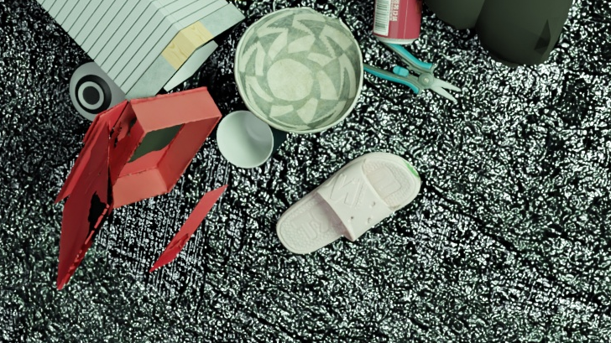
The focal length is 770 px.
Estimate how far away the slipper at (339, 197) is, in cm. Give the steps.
Opposite edges: (285, 247), (409, 162)
Physical span parallel to the image plane ≈ 21.9 cm
Apparent span = √((409 − 285)² + (247 − 162)²) = 150 px
Depth = focal length × physical span ÷ apparent span = 770 × 21.9 ÷ 150 = 112.4 cm
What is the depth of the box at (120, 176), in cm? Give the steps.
Opposite edges: (150, 97), (150, 270)
Physical span parallel to the image plane ≈ 23.2 cm
Apparent span = 270 − 97 = 173 px
Depth = focal length × physical span ÷ apparent span = 770 × 23.2 ÷ 173 = 103.3 cm
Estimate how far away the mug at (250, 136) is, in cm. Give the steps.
Opposite edges: (218, 123), (271, 156)
Physical span parallel to the image plane ≈ 9.0 cm
Apparent span = √((271 − 218)² + (156 − 123)²) = 62 px
Depth = focal length × physical span ÷ apparent span = 770 × 9.0 ÷ 62 = 111.8 cm
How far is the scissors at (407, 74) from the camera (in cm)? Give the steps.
Opposite edges: (368, 65), (453, 101)
Physical span parallel to the image plane ≈ 12.9 cm
Apparent span = √((453 − 368)² + (101 − 65)²) = 92 px
Depth = focal length × physical span ÷ apparent span = 770 × 12.9 ÷ 92 = 108.0 cm
